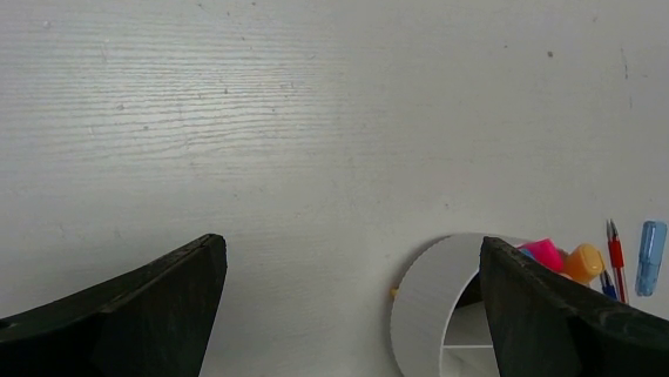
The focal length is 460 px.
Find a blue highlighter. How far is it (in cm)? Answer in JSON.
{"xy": [653, 230], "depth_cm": 51.1}
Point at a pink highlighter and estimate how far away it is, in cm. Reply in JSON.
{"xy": [544, 249], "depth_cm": 31.1}
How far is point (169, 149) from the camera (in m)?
0.31
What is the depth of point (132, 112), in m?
0.30
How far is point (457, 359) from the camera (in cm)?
38.3
